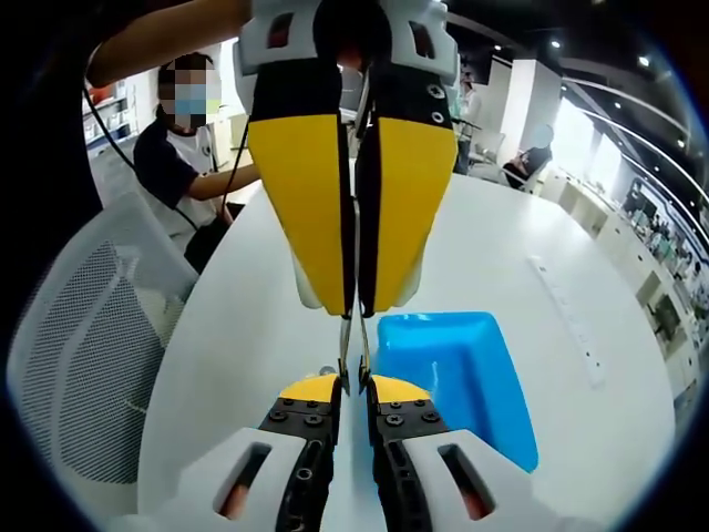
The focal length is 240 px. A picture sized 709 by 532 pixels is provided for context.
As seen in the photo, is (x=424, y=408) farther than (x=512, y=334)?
No

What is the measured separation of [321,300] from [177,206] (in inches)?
29.56

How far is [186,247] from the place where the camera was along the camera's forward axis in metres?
0.631

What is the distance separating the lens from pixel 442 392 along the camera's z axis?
0.638 feet

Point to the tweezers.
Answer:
(346, 337)

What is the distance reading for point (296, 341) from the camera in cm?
22.7

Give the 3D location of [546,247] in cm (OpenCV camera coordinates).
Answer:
(46.3, -5.6, 43.0)

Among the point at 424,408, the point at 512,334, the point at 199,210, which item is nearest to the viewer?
the point at 424,408

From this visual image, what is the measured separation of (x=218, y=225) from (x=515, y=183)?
2.214 meters

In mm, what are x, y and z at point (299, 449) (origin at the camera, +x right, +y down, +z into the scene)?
(-16, 50, 50)

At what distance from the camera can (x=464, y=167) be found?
7.345ft

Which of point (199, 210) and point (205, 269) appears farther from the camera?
point (199, 210)

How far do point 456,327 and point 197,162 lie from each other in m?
0.848

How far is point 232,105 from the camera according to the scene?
281.5 cm

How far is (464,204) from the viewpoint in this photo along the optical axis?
0.522 meters

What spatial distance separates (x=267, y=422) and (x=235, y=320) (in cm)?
20.3

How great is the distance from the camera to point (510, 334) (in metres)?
0.251

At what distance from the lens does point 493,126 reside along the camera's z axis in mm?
2850
